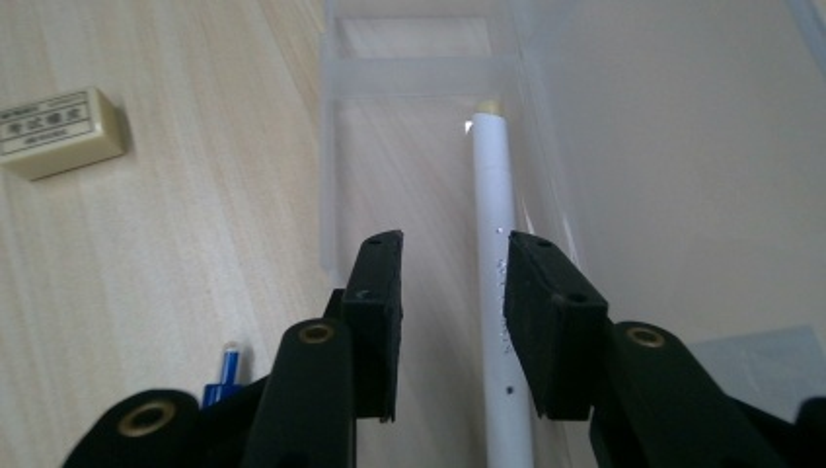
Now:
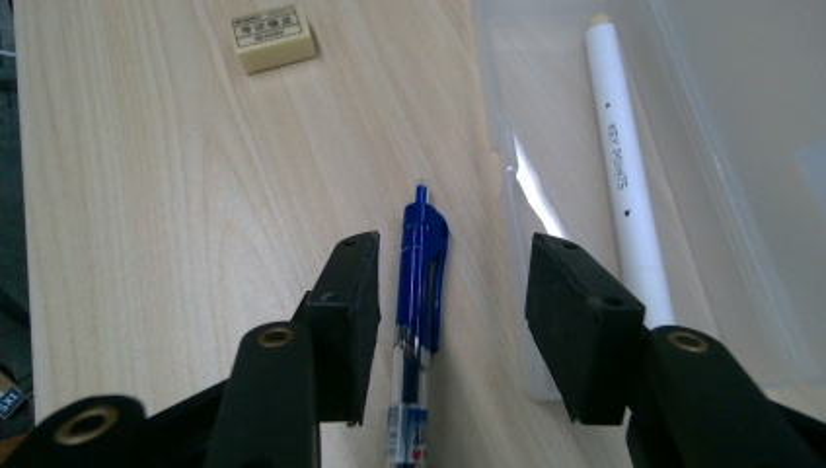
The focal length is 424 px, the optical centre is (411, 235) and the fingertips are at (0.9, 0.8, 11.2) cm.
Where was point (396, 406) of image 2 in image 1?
out of view
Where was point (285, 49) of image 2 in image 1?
[71, 153]
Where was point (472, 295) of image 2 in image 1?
out of view
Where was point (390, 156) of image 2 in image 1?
[205, 299]
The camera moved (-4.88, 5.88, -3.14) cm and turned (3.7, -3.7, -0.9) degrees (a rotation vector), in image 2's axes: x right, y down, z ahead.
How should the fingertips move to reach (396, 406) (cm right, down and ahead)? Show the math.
Match in image 1: out of view, so can't triangulate
Estimated depth ~ 12.2 cm
Right of the camera = (x - centre x) * depth / focal length = (396 - 411) * 12.2 / 424 = -0.4 cm
Down from the camera = (y - centre y) * depth / focal length = (406 - 235) * 12.2 / 424 = 4.9 cm
Offset = (right, down, depth) - fingertips = (-0.4, 4.9, 12.2) - (0.9, 0.8, 11.2) = (-1.3, 4.1, 1.0) cm
Between the fingers? no
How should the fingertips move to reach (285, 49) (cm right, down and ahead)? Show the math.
Match in image 1: (71, 153)
Lens distortion: small
With the camera's turn undone = (71, 153) rotated by (-3.7, 3.7, 0.9) degrees = (118, 179)
Parallax in x = 118 - 285 = -167 px
Pixels from centre = 118 - 411 = -293 px
Depth = (focal length * move right - pixels from centre * move ahead) / parallax = (424 * (-4.88) - (-293) * (-3.14)) / (-167) = (-2069.12 - 920.02) / (-167) = -2989.14 / (-167) = 17.9 cm
Right of the camera = (x - centre x) * depth / focal length = (285 - 411) * 17.9 / 424 = -5.3 cm
Down from the camera = (y - centre y) * depth / focal length = (49 - 235) * 17.9 / 424 = -7.9 cm
Offset = (right, down, depth) - fingertips = (-5.3, -7.9, 17.9) - (0.9, 0.8, 11.2) = (-6.2, -8.7, 6.7) cm
Between the fingers? no
